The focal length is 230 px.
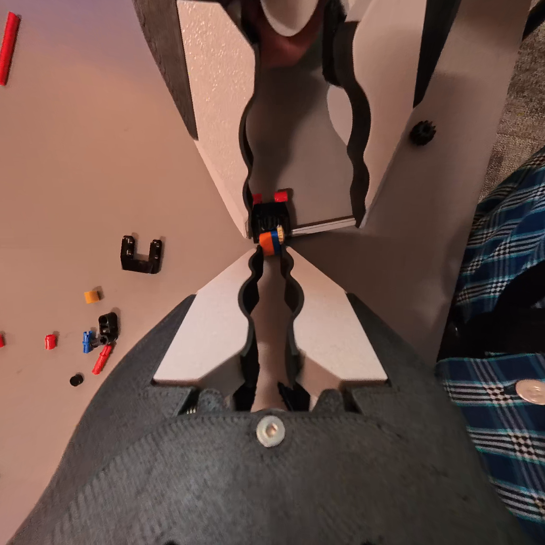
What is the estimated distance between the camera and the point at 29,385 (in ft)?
0.561

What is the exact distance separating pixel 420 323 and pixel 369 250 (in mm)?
58

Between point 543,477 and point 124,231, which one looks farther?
point 124,231

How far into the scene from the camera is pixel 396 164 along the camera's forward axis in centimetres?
14.6

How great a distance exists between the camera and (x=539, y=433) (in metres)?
0.090

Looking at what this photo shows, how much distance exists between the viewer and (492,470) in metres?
0.101

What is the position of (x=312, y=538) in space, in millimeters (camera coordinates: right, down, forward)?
(6, 43, 37)

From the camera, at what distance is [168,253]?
0.524 ft

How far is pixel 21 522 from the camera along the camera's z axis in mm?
176

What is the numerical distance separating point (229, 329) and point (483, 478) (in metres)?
0.069

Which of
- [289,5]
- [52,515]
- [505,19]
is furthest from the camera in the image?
[505,19]

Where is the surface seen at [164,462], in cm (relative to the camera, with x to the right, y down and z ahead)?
(-2.1, 3.7, 4.5)

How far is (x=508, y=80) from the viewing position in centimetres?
13.9

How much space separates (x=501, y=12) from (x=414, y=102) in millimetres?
126

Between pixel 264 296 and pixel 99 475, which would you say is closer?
pixel 99 475

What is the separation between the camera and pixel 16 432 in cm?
17.3

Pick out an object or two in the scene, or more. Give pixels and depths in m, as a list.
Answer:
- small orange-and-blue bush (269,242): 0.143 m
- red pin (101,360): 0.161 m
- blue pin (86,342): 0.161 m
- long red axle (8,47): 0.158 m
- pale table (73,176): 0.162 m
- short red bush (50,341): 0.163 m

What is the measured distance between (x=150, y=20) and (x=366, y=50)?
0.072 m
